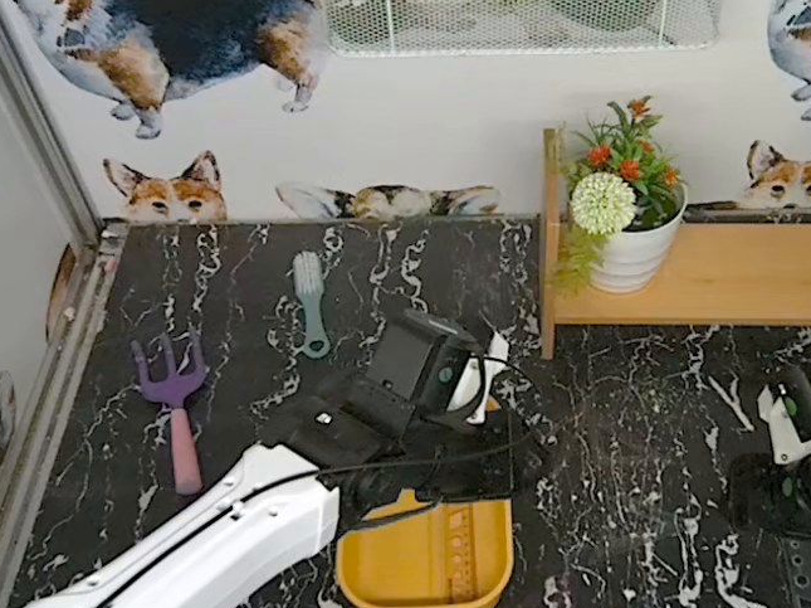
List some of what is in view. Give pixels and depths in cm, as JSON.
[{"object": "teal cleaning brush", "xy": [308, 270], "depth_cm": 118.0}, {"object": "purple pink garden fork", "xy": [175, 382], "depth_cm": 108.1}, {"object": "white potted plant", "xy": [634, 256], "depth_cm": 98.8}, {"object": "wooden shelf", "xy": [719, 273], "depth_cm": 107.9}]
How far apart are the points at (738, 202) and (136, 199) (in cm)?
80.9
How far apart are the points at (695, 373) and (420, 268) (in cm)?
36.7
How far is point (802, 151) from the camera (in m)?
1.219
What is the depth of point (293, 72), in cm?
110.5
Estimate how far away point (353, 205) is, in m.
1.262
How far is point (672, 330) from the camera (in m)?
1.117
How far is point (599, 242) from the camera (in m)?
0.969
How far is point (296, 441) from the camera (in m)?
0.583
